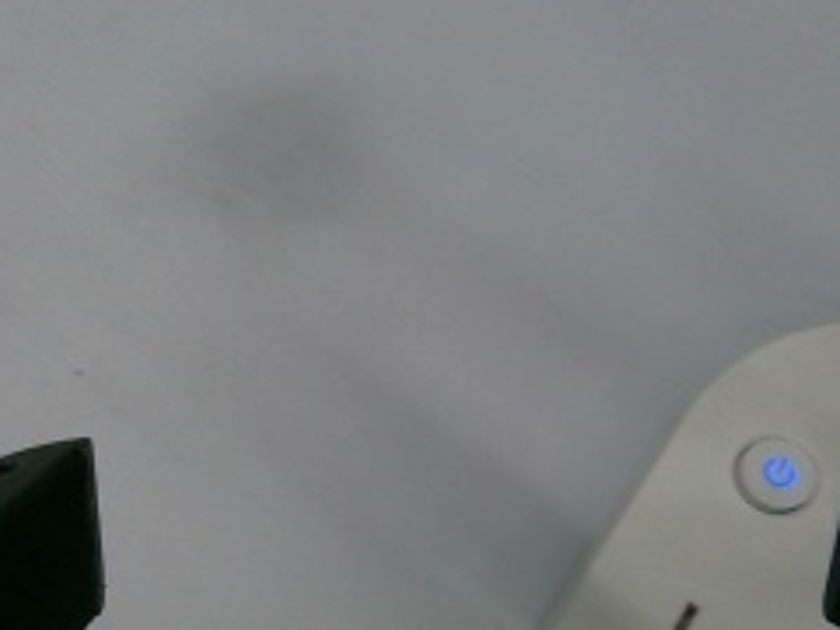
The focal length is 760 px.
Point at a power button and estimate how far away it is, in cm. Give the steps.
Location: (775, 463)
Endpoints: (736, 476), (817, 476)
Size in the image = 817 - 736 = 81 px
Real size ~ 1.6 cm
Distance from the camera = focal length * real size / size in the image = 760 * 1.6 / 81 = 15.0 cm
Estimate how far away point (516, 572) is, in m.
0.19
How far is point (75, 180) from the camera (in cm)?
23.9
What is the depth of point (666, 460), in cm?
16.3
